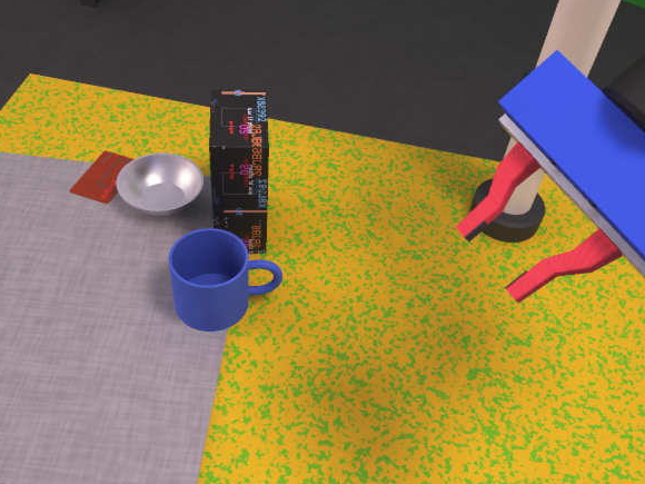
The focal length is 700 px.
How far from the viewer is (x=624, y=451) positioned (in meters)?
0.706

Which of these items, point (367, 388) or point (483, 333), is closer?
point (367, 388)

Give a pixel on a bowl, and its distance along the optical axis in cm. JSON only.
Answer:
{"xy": [160, 184], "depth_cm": 90.6}

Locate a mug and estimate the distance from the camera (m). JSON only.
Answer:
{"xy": [215, 266], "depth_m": 0.805}

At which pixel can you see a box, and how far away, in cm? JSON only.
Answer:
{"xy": [240, 165], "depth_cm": 73.8}

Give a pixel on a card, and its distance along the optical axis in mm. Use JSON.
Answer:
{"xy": [101, 178], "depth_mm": 908}

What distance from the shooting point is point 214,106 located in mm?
760

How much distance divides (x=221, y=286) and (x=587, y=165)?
0.424 m

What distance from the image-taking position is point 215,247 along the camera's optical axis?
0.781m

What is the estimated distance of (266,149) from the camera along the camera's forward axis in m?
0.725

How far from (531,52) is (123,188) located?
2.270 meters

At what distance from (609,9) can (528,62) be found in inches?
85.67

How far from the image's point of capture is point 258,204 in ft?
2.566

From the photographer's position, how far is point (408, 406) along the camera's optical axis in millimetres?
723

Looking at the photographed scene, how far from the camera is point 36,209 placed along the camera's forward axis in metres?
0.865

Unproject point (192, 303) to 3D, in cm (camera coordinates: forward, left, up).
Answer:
(73.1, 13.4, -6.4)

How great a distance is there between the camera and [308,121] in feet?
7.716

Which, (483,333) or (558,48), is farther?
(483,333)

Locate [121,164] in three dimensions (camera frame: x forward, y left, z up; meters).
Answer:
(0.929, 0.261, 0.101)

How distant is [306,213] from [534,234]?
0.296m
